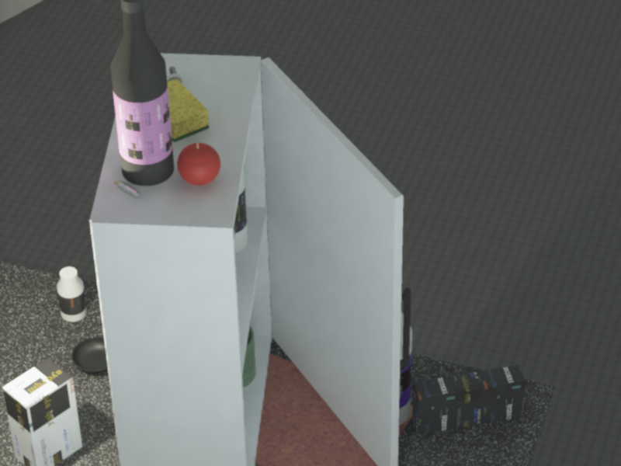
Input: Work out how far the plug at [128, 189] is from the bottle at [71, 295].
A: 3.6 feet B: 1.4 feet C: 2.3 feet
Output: C: 2.3 feet
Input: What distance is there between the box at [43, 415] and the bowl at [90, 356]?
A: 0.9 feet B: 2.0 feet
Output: A: 0.9 feet
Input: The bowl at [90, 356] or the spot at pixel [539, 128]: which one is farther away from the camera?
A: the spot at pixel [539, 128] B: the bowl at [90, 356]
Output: A: the spot at pixel [539, 128]
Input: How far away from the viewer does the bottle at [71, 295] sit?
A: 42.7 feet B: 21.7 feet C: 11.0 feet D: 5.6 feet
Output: C: 11.0 feet
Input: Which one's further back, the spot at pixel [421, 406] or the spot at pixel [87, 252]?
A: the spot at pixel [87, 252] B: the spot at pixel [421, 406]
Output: A: the spot at pixel [87, 252]
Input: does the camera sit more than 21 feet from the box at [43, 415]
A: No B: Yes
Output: A: No
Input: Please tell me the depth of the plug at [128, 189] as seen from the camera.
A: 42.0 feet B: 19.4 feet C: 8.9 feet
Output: C: 8.9 feet
